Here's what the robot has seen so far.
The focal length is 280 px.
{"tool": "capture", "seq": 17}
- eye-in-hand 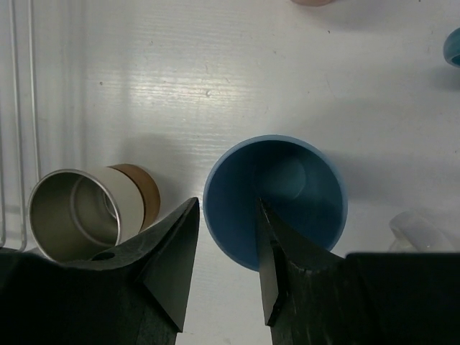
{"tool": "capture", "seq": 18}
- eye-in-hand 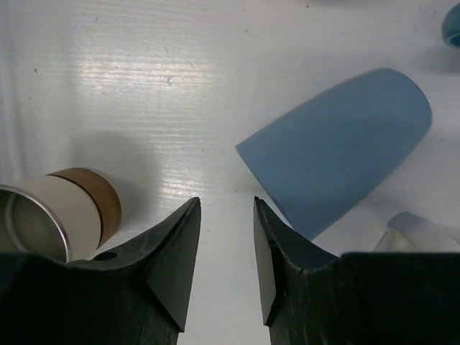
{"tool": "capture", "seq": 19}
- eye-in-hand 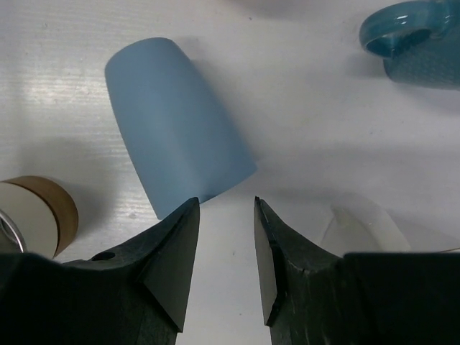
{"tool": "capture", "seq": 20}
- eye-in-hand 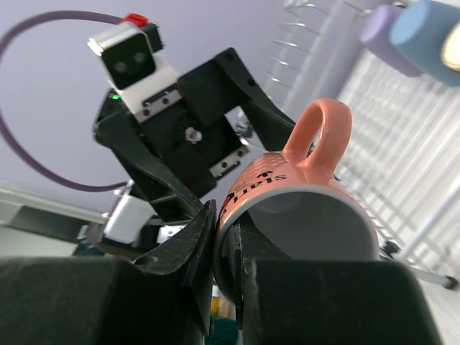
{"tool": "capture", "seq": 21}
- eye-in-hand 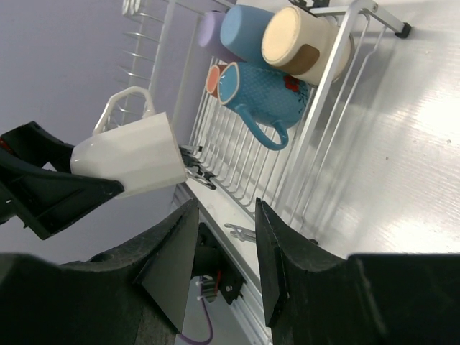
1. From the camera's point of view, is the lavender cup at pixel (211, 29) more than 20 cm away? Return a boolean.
True
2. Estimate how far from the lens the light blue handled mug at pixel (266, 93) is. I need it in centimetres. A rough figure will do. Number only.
35
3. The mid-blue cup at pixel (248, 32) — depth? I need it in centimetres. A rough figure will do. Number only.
35
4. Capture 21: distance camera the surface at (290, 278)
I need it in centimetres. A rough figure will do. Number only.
5
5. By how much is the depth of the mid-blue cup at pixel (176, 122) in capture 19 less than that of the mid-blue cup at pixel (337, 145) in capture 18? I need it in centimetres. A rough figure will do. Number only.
5
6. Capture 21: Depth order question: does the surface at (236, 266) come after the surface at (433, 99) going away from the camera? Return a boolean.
True
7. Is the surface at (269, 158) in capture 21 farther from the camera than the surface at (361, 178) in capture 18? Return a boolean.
True
